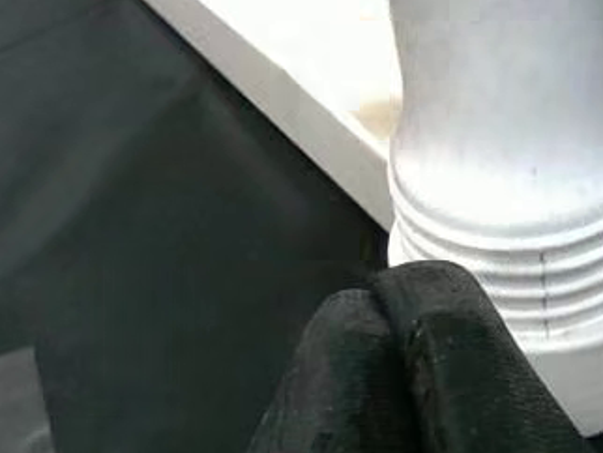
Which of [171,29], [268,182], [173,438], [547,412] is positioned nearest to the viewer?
[547,412]

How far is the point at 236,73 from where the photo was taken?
25.5cm

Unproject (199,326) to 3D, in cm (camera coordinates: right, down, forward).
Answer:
(-2.8, 2.7, 20.5)

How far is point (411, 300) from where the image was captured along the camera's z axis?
0.08 m

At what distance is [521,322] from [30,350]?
142mm

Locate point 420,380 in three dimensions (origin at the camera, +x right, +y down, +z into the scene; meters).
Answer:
(0.011, 0.015, 0.070)

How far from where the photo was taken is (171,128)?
270 millimetres

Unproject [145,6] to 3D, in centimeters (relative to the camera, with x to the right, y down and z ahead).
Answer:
(-7.0, -9.8, 34.1)

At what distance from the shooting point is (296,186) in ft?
0.76

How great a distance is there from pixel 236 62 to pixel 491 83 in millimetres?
152

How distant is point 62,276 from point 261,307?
0.224ft

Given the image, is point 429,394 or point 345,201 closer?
point 429,394

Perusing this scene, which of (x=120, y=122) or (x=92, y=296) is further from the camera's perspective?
(x=120, y=122)

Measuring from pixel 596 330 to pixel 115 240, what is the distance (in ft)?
0.50

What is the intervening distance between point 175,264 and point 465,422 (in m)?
0.17

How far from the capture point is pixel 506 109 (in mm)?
112

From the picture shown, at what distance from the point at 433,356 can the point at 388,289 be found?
2.1 centimetres

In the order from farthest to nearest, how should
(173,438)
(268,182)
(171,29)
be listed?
(171,29) → (268,182) → (173,438)

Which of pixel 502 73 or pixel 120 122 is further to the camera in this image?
pixel 120 122

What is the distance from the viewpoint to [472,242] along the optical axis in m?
0.12

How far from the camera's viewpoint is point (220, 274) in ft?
0.71

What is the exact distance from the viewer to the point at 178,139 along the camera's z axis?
0.868 ft

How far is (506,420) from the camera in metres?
0.06
